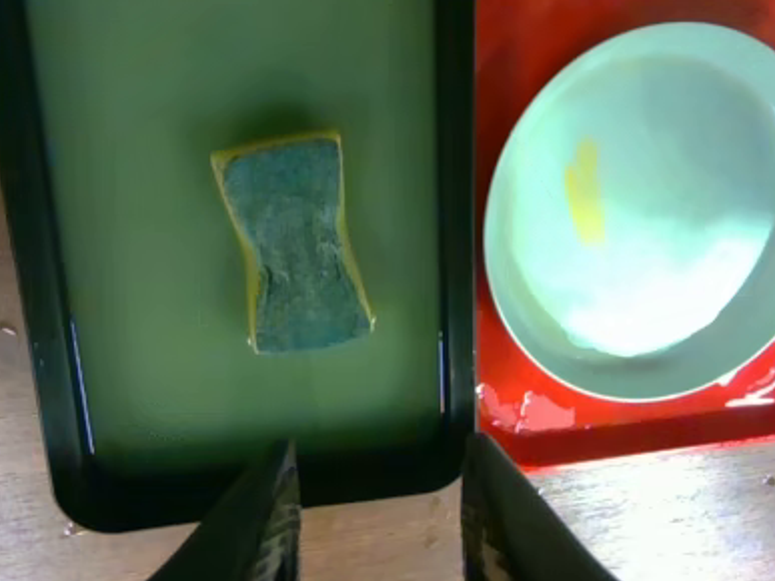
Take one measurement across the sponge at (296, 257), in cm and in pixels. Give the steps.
Physical span ≈ 9.2 cm
Endpoints: (273, 140), (314, 346)
Span in pixels = √((314 - 273)² + (346 - 140)²) = 210 px
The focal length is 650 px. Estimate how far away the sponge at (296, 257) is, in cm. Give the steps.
Depth = focal length · physical span / span in pixels = 650 · 9.2 / 210 = 28.5 cm
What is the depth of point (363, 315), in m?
0.295
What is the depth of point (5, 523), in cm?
31.4
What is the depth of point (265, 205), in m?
0.276
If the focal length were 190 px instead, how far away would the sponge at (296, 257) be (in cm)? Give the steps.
Depth = focal length · physical span / span in pixels = 190 · 9.2 / 210 = 8.3 cm
